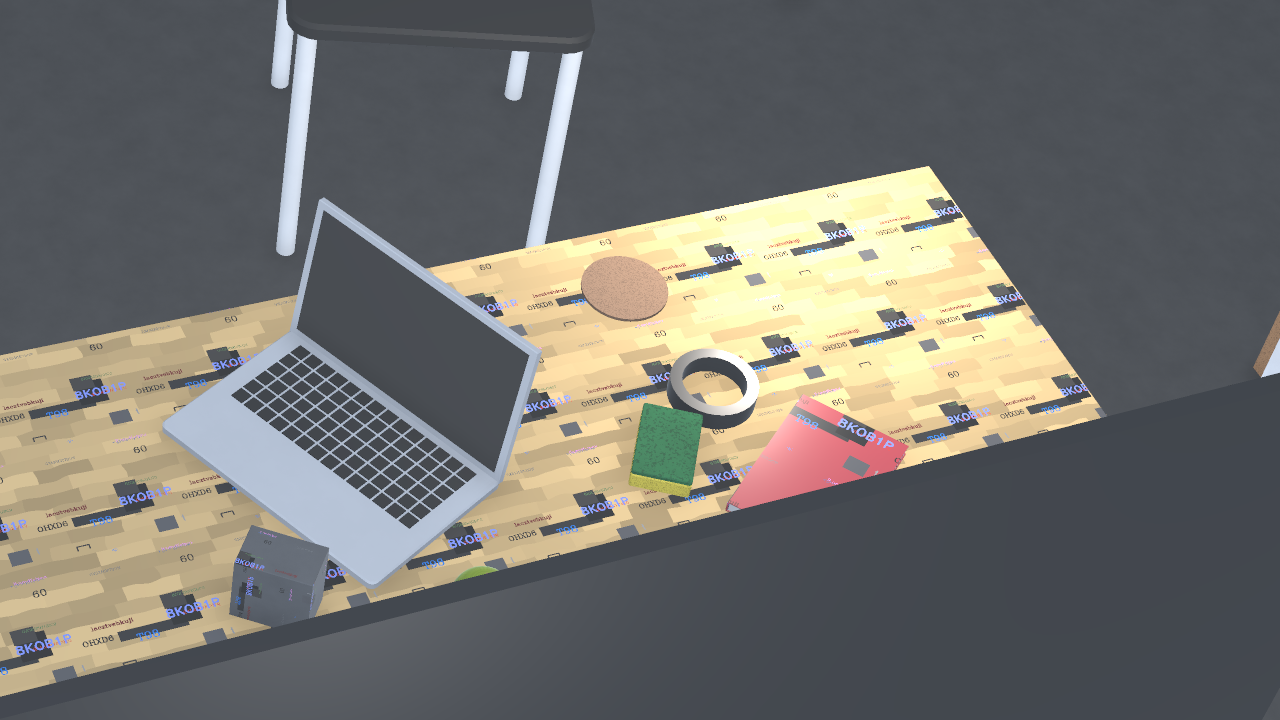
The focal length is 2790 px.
the depth at the sponge located at (666,450)? Round it.
=> 10 ft
How far do you reckon the sponge located at (666,450) is from the laptop located at (367,405)? Round it.
=> 1 ft
How much is the distance from pixel (366,219) to the coaster located at (624,288)? Round it.
=> 4 ft
